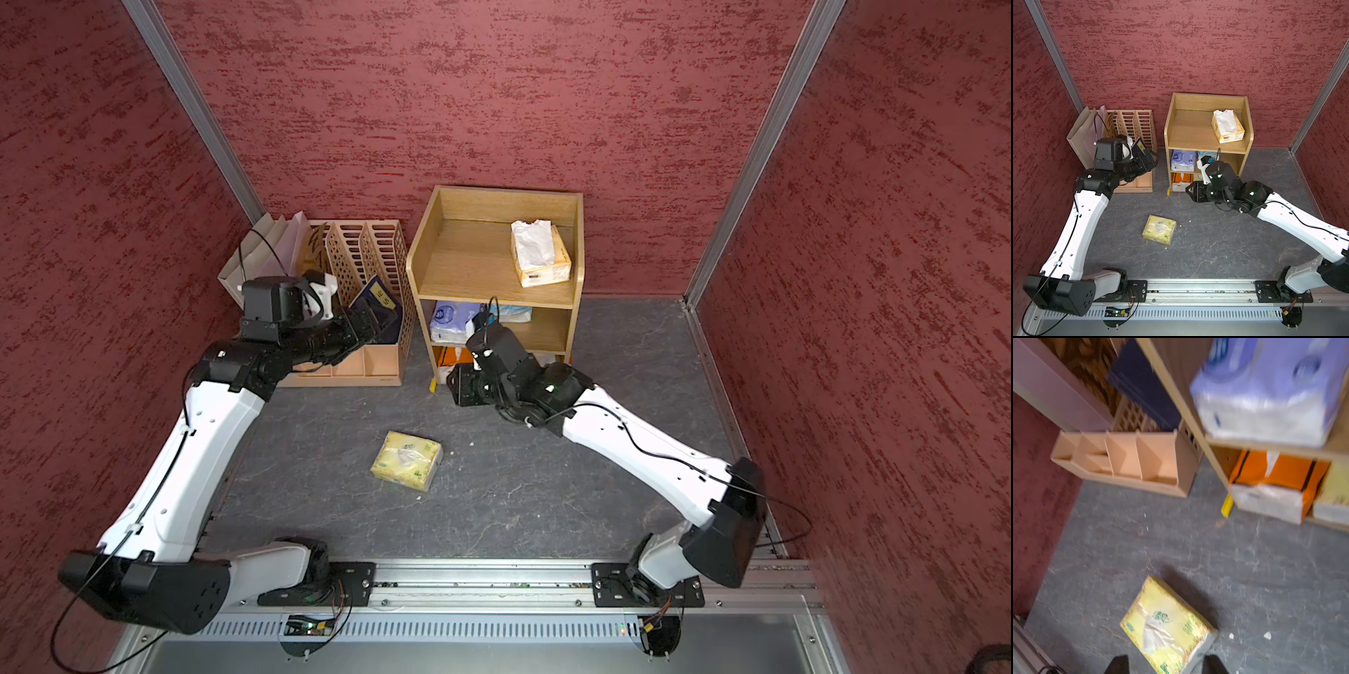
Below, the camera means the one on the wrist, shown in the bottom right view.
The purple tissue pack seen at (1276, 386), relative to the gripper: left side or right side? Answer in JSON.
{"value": "right"}
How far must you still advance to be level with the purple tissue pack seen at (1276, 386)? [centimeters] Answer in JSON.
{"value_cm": 11.8}
